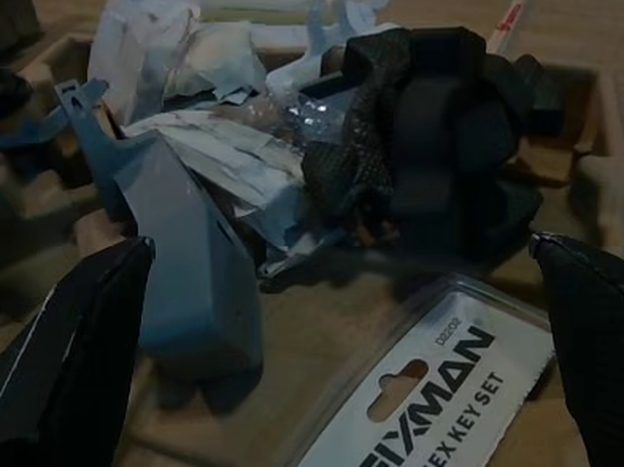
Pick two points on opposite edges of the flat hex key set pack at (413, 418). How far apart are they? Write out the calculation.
Physical size ≈ 4.4 cm
Edges: (356, 387), (488, 460)
Size in the image = √((488 − 356)² + (460 − 387)²) = 151 px
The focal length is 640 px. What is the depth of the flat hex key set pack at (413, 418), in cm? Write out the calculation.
Depth = focal length × physical size / size in the image = 640 × 4.4 / 151 = 18.6 cm
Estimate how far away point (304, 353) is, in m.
0.223
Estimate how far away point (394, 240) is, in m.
0.258
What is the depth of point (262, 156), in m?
0.249
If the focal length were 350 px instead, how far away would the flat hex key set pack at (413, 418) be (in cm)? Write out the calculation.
Depth = focal length × physical size / size in the image = 350 × 4.4 / 151 = 10.2 cm
